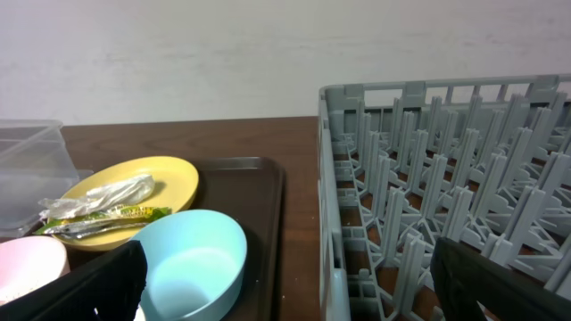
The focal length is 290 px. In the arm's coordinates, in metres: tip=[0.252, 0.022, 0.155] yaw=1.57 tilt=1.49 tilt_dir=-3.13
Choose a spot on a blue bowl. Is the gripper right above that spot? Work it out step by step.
Blue bowl: at (193, 259)
Spot straight below the gripper: below the picture
Offset right in the picture ~ -0.108 m
Offset up in the picture ~ 0.139 m
Picture right, in the arm's axes = (cos(yaw), sin(yaw)) = (cos(1.57), sin(1.57)) = (0.001, 1.000)
Picture up, in the arm's axes = (-sin(yaw), cos(yaw)) = (-1.000, 0.001)
Move = offset right * picture right + offset up * picture up = -0.108 * (0.001, 1.000) + 0.139 * (-1.000, 0.001) = (-0.139, -0.108) m
Target = tip + move = (0.252, 0.022) + (-0.139, -0.108) = (0.113, -0.086) m
Length of the move = sqrt((-0.139)**2 + (-0.108)**2) = 0.176 m
Lined up (within 0.02 m)? 0.176 >= 0.02, so no
